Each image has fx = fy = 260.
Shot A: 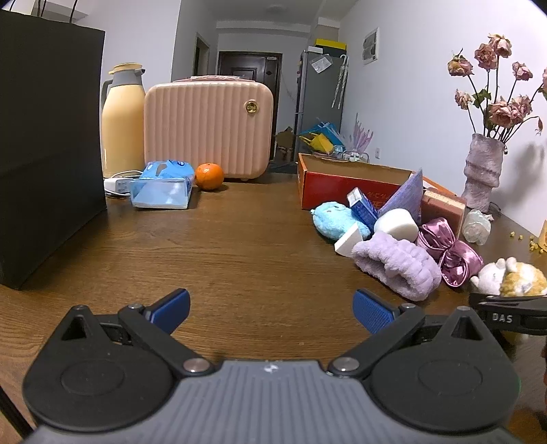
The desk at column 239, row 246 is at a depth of 0.327 metres.
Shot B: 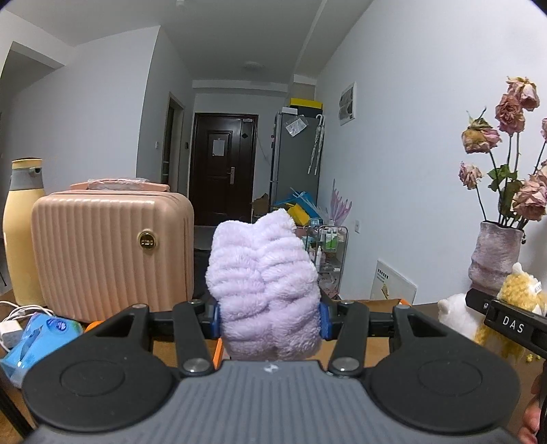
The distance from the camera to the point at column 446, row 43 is 0.714 metres.
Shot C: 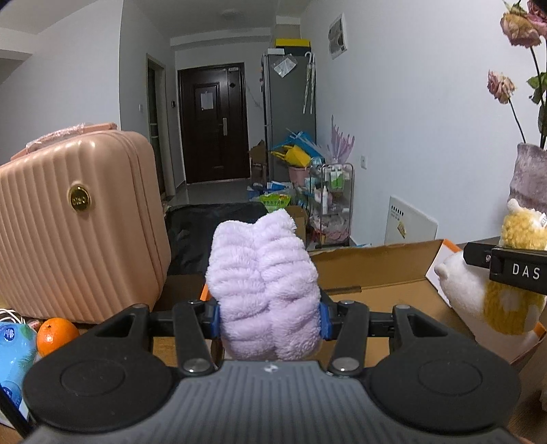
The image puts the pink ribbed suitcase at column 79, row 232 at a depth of 0.211 metres.
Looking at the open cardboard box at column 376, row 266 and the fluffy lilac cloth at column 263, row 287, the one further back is the open cardboard box.
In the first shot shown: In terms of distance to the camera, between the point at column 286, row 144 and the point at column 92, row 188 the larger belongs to the point at column 286, row 144.
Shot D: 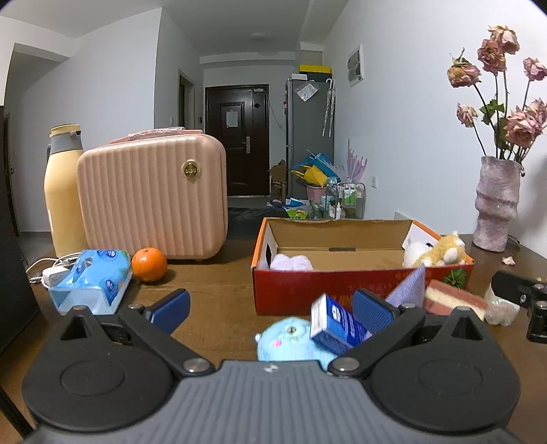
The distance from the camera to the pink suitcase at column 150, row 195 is 0.420 metres.
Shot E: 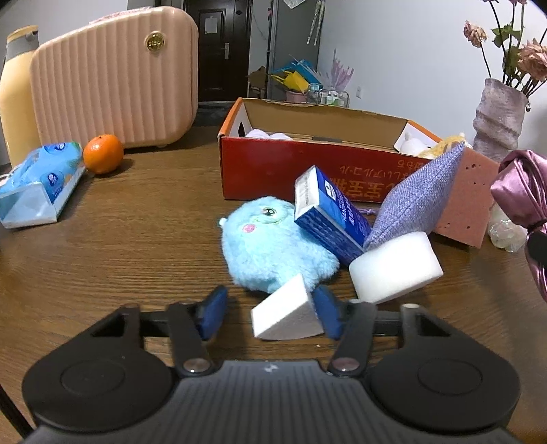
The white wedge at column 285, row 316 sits 0.131 metres from the camera.
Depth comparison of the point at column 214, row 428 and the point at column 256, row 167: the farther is the point at column 256, row 167.
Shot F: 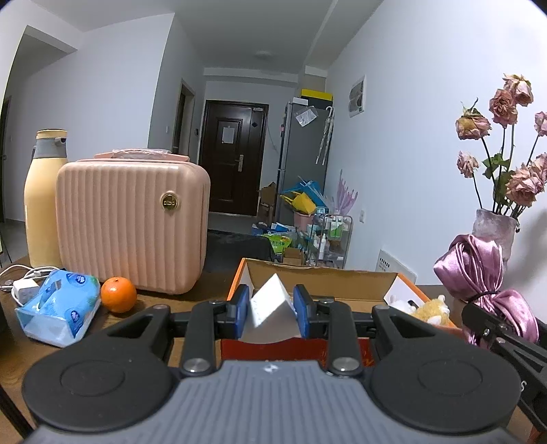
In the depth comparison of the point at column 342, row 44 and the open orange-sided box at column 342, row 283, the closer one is the open orange-sided box at column 342, row 283.
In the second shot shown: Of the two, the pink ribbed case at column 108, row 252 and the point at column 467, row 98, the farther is the point at column 467, row 98.
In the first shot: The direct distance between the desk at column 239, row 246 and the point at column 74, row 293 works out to 0.212 metres.
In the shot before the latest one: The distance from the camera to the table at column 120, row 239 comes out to 0.209 metres.
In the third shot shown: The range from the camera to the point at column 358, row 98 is 1.566 metres.
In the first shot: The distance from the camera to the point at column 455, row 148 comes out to 0.977 metres.
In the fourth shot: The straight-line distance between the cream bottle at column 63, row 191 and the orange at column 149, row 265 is 0.291 metres.
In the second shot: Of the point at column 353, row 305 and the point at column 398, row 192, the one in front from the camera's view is the point at column 353, row 305.
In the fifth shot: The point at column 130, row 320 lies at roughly 0.079 metres from the camera.
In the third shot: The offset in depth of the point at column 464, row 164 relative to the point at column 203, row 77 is -3.057 metres.
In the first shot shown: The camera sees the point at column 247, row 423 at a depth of 0.040 metres.
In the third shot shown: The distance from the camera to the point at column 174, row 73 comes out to 3.630 metres.
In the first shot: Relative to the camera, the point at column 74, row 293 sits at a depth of 0.201 metres.
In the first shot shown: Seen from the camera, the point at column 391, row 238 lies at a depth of 0.279 metres.
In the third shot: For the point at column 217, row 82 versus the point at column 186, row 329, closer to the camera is the point at column 186, row 329.
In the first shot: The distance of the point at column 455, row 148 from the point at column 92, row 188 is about 1.394 metres.
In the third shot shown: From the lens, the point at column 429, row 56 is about 0.749 metres away.
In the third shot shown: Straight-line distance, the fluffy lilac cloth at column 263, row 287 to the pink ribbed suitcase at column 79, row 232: 0.218 metres.
